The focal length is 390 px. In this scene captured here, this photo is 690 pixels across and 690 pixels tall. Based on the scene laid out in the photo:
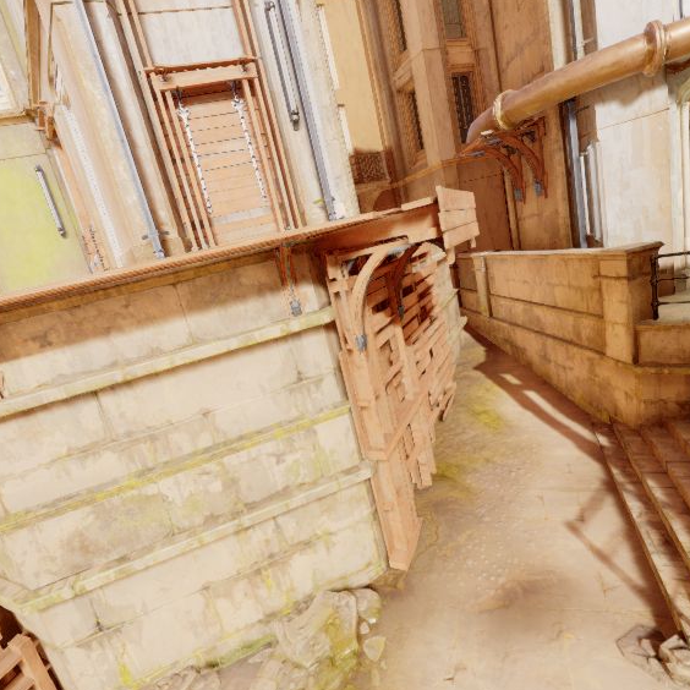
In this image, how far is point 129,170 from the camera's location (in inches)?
211

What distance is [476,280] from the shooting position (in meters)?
12.2

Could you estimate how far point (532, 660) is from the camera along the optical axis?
14.2 ft

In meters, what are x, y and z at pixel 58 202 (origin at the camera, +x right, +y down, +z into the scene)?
(-7.34, -3.63, 9.68)

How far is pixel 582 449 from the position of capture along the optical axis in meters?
7.13

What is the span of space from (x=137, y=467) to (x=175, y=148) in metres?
4.59

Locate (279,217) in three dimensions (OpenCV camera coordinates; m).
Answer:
(-1.11, -2.14, 6.51)

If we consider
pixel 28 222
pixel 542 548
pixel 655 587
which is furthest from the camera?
pixel 28 222

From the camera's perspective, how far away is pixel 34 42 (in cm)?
676

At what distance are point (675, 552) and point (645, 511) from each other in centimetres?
70

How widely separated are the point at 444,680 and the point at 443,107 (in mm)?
16972

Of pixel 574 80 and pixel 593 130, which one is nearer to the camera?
pixel 574 80

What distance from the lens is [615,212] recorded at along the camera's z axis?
733cm

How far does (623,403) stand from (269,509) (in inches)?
248

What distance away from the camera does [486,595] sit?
5124mm

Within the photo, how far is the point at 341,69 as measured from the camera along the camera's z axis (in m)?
16.9

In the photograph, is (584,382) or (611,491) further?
(584,382)

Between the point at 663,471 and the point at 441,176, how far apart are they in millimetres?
13126

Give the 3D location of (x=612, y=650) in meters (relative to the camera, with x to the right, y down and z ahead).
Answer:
(2.75, 3.15, 4.16)

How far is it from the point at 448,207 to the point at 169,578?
5.43 meters

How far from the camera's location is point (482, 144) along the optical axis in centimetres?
921

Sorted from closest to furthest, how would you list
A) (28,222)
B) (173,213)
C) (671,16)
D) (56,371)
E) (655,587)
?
(56,371) < (655,587) < (173,213) < (671,16) < (28,222)

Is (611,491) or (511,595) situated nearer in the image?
(511,595)
